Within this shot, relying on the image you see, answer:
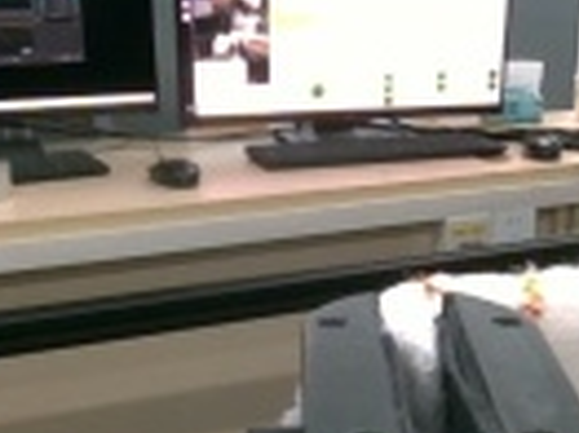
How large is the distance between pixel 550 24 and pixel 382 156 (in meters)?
4.186

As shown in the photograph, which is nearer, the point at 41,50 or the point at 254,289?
the point at 254,289

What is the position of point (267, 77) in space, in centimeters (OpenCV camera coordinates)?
(-3.7, -23.6, 169.5)

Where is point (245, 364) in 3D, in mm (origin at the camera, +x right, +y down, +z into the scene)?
(-66, 224, 1432)

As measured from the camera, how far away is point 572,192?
1.562m

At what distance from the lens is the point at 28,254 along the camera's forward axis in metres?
1.211

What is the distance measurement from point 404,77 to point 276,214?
53.0 centimetres

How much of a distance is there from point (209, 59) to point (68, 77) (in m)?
0.235

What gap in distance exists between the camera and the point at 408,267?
110.7 cm

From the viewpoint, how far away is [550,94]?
2.267 meters

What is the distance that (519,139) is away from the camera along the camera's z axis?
1728 millimetres

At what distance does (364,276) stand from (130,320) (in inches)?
10.62

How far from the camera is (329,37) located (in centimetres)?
170.7

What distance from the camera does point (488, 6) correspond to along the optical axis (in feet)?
5.821

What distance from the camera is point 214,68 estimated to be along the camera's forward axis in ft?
5.468

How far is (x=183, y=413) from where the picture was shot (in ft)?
4.620

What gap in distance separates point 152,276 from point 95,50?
493 mm

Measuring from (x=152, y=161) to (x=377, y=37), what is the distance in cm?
46.3

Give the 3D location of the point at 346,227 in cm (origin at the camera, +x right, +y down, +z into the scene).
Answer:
(8.5, 1.9, 140.8)
